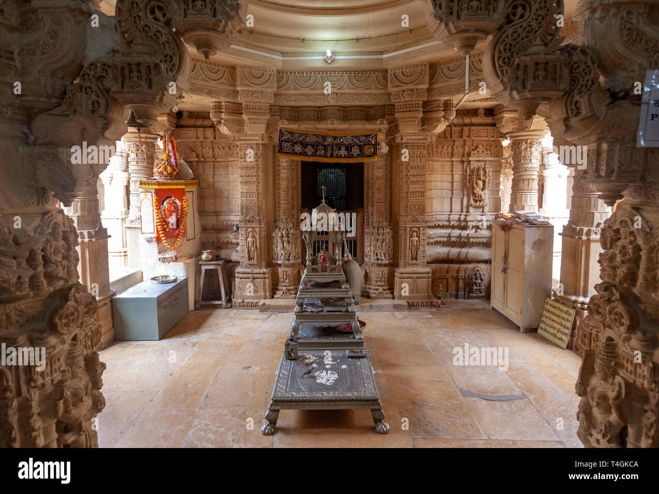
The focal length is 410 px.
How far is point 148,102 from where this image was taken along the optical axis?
2590 millimetres

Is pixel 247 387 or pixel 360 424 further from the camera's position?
pixel 247 387

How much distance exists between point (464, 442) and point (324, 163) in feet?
24.0

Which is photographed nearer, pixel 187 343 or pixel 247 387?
pixel 247 387

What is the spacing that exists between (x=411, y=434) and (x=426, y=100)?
6.47 metres

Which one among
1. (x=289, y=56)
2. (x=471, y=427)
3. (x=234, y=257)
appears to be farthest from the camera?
(x=234, y=257)

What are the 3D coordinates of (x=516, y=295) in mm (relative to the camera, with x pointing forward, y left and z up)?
(7543, -3427, -895)

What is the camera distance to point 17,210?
250cm

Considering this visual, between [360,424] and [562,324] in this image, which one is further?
[562,324]

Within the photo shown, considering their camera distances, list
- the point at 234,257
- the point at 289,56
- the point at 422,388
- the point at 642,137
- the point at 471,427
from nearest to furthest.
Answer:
the point at 642,137, the point at 471,427, the point at 422,388, the point at 289,56, the point at 234,257

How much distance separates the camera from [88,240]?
6308 millimetres

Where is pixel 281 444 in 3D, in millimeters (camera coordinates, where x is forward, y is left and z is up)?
(4026, 472, -1932)

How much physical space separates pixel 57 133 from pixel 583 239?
6.89 m

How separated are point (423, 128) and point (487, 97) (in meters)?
1.37

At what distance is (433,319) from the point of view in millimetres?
8116

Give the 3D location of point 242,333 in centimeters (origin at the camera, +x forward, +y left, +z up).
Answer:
(738, 156, -155)

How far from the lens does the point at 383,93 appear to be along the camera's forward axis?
8.46 metres

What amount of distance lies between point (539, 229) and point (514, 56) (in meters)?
5.42

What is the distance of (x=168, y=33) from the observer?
8.43ft

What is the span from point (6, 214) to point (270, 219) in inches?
273

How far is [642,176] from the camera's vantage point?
97.4 inches

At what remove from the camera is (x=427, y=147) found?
385 inches

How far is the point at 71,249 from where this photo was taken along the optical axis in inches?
109
